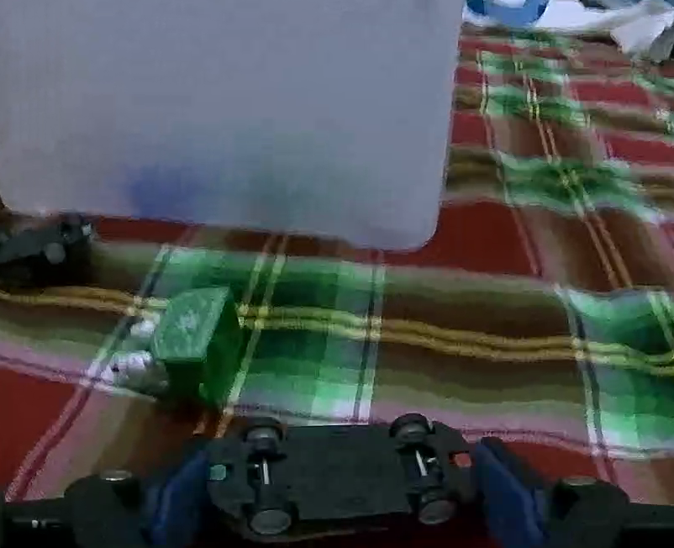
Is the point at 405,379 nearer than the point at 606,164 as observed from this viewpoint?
Yes

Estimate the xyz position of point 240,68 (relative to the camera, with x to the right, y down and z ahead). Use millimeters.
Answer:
(-39, -84, 244)

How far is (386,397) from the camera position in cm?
19.3

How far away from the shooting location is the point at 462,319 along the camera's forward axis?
0.228 m

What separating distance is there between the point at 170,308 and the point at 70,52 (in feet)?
0.457

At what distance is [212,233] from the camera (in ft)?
0.918

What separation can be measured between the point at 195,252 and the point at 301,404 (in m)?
0.102

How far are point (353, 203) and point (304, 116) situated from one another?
0.145ft

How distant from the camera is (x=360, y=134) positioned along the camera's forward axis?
0.253 metres

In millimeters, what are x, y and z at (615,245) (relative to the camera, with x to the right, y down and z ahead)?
(134, -14, 282)

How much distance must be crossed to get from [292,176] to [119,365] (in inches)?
4.56

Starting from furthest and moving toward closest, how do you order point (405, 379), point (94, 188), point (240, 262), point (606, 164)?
point (606, 164) > point (94, 188) > point (240, 262) > point (405, 379)

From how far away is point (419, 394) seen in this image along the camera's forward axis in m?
0.194

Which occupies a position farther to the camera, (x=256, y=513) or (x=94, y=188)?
(x=94, y=188)

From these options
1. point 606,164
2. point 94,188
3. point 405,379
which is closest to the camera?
point 405,379

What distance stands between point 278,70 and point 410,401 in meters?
0.139

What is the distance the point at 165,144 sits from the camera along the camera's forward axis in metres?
0.273

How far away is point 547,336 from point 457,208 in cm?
10.6

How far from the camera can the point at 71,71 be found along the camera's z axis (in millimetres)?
258

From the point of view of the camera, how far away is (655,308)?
237mm

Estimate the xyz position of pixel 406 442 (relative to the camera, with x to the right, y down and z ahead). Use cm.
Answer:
(1.5, 3.7, 13.5)

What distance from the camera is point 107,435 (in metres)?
0.174

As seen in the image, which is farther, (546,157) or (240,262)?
(546,157)
